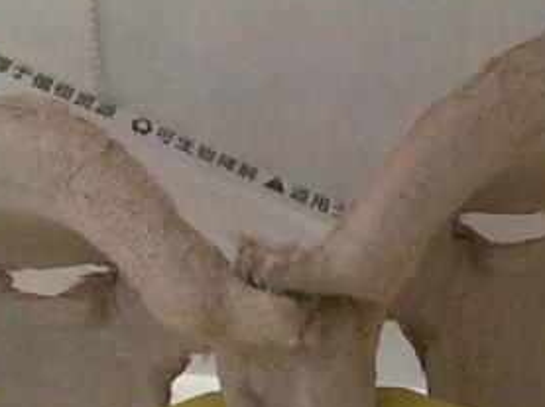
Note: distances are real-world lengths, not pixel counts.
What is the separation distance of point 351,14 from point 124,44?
47mm

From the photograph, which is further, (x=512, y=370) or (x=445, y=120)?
(x=512, y=370)

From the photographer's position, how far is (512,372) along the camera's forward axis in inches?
4.62

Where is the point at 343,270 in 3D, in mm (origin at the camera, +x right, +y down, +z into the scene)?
(6, 6, 68)

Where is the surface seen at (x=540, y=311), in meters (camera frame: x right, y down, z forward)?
(0.040, 0.016, 0.117)

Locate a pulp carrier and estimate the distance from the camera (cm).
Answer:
[54, 175], 7.1 cm

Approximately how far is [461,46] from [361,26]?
0.79 inches

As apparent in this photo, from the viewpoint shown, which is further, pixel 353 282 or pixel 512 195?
pixel 512 195

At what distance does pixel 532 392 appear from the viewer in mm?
119

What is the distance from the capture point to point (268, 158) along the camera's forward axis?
16.5 cm

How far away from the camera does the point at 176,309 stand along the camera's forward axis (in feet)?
0.23

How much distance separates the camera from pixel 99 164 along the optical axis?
0.07m

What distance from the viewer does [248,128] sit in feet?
0.54

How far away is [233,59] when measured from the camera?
0.16 meters

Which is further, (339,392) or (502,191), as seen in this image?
(502,191)

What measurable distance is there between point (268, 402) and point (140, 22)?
107mm

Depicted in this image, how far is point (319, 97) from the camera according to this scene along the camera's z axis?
159mm
